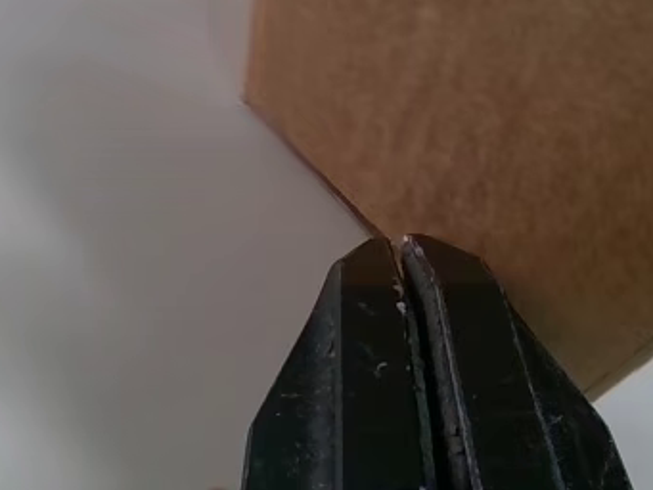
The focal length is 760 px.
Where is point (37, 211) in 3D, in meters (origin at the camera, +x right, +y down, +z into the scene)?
(-0.040, -0.005, 0.103)

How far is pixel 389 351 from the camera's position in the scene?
69mm

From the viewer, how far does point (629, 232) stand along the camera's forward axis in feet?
0.239

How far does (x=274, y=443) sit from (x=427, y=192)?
0.134 ft

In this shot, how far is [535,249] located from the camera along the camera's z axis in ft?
0.276

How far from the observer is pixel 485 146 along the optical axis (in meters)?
0.081

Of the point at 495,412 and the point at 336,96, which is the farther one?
the point at 336,96

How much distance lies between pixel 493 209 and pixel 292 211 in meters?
0.037

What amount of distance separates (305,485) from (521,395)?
2.0cm

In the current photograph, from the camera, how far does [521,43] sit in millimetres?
71

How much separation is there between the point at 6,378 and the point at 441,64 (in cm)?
6.4

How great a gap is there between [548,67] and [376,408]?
0.035 meters

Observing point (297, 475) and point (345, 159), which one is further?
point (345, 159)

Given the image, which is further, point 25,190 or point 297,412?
point 25,190

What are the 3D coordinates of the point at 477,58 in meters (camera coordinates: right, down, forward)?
(0.015, -0.019, 0.076)

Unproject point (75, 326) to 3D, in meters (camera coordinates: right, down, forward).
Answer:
(-0.032, 0.010, 0.097)

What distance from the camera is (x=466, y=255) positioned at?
81 millimetres

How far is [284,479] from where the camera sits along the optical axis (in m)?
0.061

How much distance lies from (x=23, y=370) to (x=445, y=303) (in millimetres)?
54

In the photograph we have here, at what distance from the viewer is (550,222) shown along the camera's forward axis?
0.080 m

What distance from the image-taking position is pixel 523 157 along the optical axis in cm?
7.8
